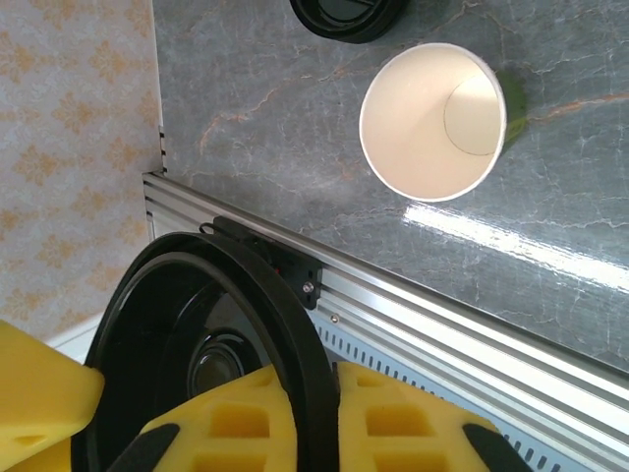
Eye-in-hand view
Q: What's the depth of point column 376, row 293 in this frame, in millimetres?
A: That's 421 millimetres.
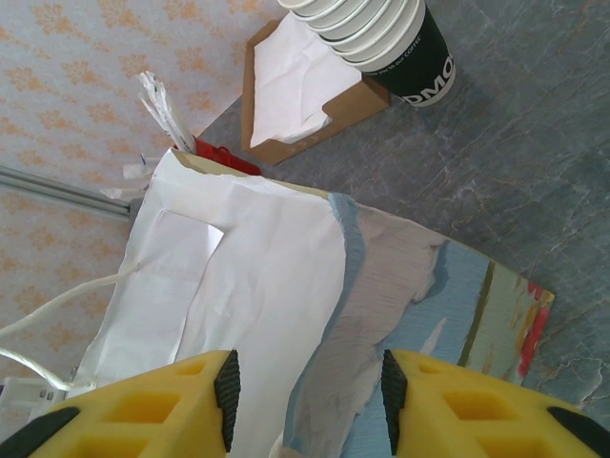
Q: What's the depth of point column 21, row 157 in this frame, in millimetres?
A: That's 788 millimetres.
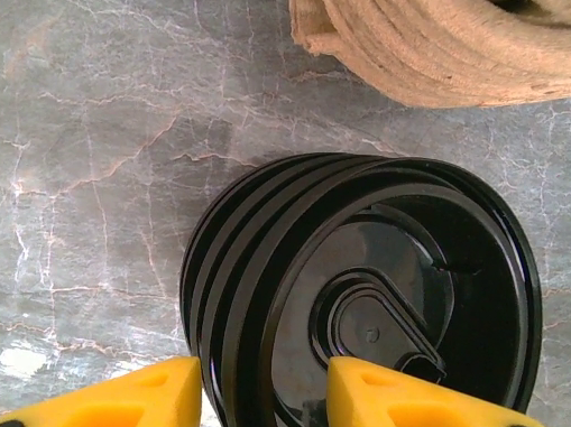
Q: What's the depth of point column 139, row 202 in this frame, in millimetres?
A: That's 153 millimetres.
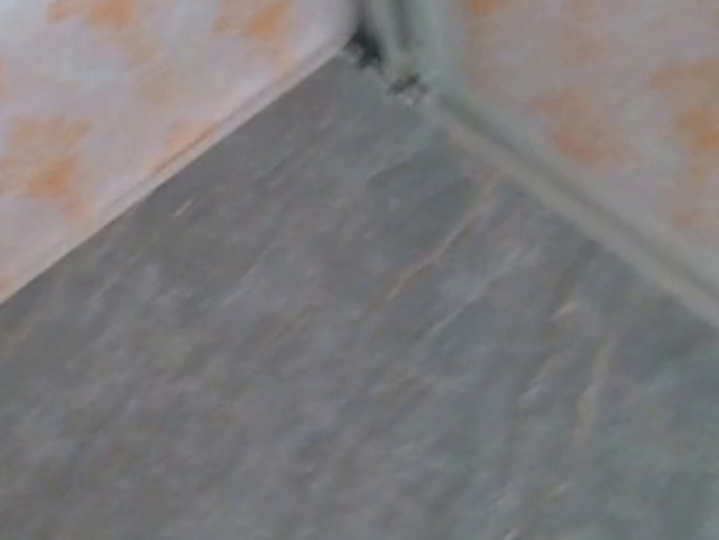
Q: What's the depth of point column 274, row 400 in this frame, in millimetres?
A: That's 412 millimetres.
